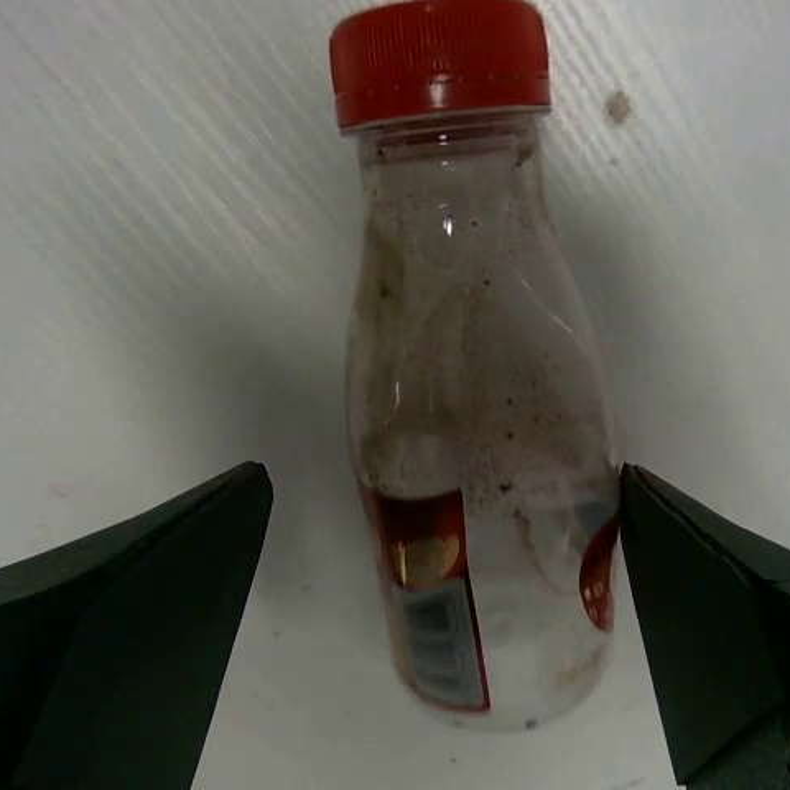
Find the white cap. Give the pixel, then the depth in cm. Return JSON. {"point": null, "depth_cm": null}
